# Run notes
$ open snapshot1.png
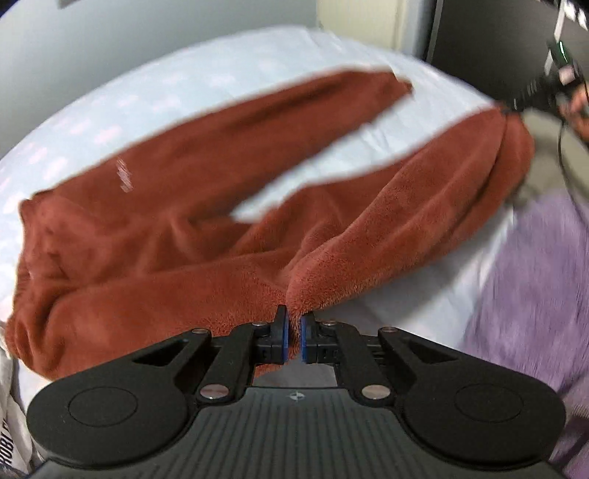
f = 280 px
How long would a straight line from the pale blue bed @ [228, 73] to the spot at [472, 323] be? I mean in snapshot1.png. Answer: ~74.5 cm.
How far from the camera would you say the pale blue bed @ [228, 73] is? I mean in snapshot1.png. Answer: ~60.7 cm.
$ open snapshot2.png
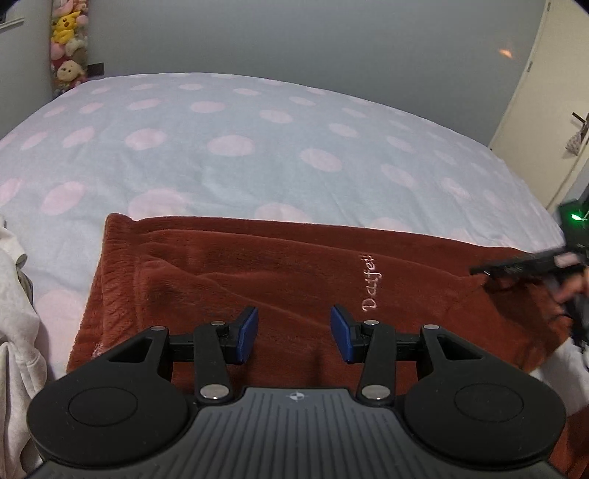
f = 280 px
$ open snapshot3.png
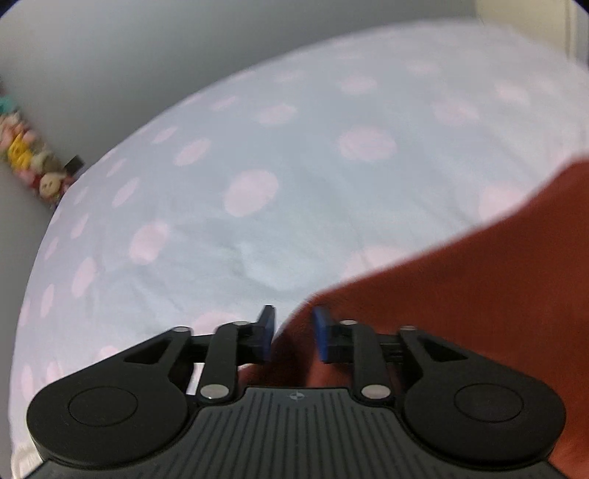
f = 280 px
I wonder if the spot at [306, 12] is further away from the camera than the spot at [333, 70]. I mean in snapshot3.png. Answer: Yes.
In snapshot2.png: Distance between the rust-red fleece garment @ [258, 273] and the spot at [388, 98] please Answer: ~165.2 cm.
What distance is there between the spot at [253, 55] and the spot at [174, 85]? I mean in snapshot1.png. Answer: ~27.9 cm.
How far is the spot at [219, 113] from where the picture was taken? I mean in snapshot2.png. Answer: ~48.0 cm.
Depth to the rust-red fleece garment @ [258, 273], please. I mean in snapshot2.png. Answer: ~21.7 cm.
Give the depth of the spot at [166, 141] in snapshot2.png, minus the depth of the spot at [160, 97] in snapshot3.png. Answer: -77.1 cm.
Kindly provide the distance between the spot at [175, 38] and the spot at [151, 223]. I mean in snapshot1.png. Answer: ~165.5 cm.
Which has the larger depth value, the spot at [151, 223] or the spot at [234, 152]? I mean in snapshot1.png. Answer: The spot at [234, 152].
